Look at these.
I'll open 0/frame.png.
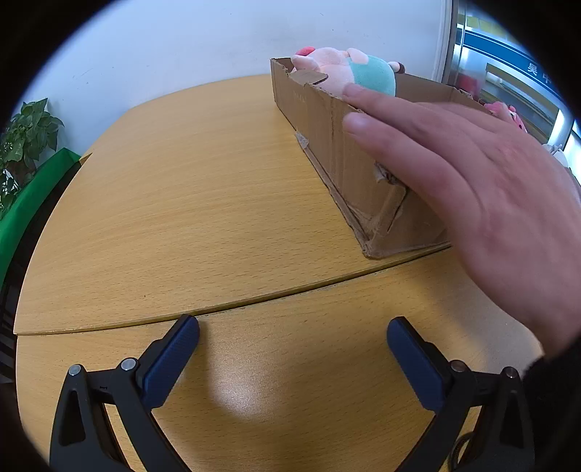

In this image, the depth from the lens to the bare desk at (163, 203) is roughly 211 millimetres.
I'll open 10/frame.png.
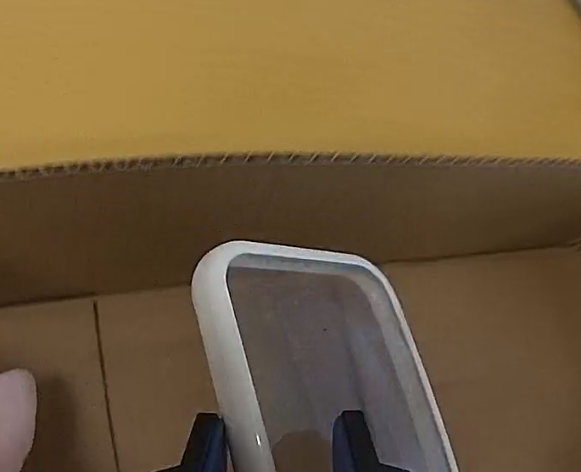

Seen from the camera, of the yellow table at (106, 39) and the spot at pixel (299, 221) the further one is the yellow table at (106, 39).
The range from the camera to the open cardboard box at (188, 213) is 167 millimetres.
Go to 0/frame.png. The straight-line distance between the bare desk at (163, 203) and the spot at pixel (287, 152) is 159 millimetres.
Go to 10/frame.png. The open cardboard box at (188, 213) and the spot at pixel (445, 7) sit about 322 millimetres from each other.
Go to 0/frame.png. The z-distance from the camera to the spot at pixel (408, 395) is 108 millimetres.
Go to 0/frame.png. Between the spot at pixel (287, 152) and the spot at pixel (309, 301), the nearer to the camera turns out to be the spot at pixel (309, 301).
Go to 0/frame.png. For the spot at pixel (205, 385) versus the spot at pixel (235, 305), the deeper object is the spot at pixel (235, 305).
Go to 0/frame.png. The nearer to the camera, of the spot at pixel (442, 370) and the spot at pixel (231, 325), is the spot at pixel (442, 370).
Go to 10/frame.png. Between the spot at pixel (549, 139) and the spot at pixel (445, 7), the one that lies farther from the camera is the spot at pixel (445, 7).
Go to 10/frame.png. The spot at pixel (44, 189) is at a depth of 138 millimetres.
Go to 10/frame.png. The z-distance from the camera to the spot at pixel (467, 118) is 311 millimetres.
